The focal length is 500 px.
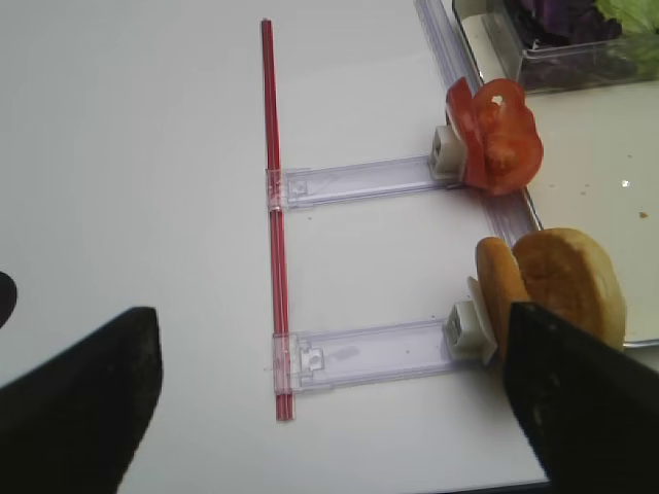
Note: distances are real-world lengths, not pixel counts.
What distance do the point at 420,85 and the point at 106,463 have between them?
0.42 meters

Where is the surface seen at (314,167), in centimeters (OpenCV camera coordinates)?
(-1.3, -4.7, 41.9)

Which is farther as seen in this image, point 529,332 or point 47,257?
point 47,257

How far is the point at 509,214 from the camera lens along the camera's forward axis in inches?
14.95

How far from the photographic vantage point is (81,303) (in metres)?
0.37

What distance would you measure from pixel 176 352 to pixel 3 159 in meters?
0.26

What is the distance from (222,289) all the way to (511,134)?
235 millimetres

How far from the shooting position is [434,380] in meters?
0.32

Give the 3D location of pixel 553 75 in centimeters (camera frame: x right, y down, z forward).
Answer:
(18.9, -12.5, 43.0)

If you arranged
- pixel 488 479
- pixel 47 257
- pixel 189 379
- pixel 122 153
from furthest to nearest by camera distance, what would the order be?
pixel 122 153 → pixel 47 257 → pixel 189 379 → pixel 488 479

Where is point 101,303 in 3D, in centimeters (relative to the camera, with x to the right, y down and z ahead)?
(-16.5, 5.7, 36.6)

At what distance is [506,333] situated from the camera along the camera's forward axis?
0.365 feet

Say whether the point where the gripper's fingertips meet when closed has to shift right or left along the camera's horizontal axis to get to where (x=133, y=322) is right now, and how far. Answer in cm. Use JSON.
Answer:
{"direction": "left", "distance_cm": 4.2}

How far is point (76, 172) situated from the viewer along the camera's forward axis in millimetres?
436

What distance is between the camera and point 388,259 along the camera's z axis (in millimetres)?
367

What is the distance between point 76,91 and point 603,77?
1.585 ft

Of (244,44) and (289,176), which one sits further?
(244,44)

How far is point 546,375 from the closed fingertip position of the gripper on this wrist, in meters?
0.05

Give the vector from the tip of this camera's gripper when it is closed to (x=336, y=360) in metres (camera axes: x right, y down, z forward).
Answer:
(0.003, 0.062, 0.209)

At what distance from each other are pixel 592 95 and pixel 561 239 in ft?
0.73

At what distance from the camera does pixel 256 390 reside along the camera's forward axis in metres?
0.32

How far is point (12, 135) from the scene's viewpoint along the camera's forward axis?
1.534ft

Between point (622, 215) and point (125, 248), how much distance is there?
1.221 feet

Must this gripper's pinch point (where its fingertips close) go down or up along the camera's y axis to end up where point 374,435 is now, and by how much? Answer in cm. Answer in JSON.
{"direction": "down", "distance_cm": 10.0}

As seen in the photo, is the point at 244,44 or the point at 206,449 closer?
the point at 206,449

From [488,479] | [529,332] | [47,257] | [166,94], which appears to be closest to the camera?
[529,332]

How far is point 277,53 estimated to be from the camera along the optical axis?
0.50 m
